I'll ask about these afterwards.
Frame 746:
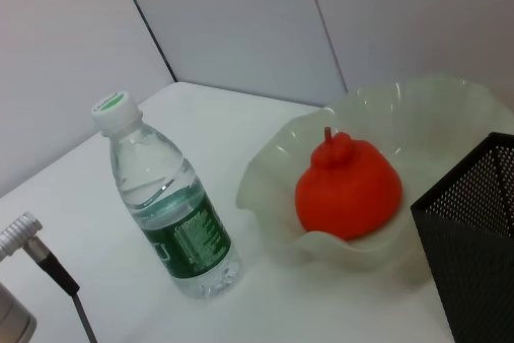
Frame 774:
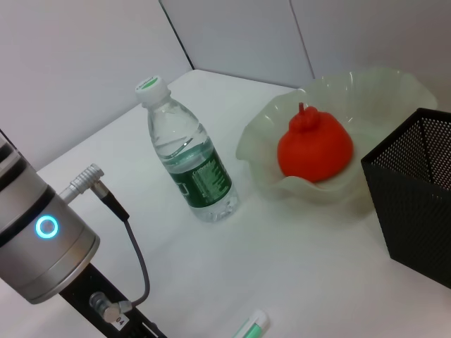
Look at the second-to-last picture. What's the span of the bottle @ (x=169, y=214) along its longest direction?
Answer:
That's around 17.6 centimeters.
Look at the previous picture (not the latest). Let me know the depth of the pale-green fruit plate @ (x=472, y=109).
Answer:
I'd say 47.8 centimeters.
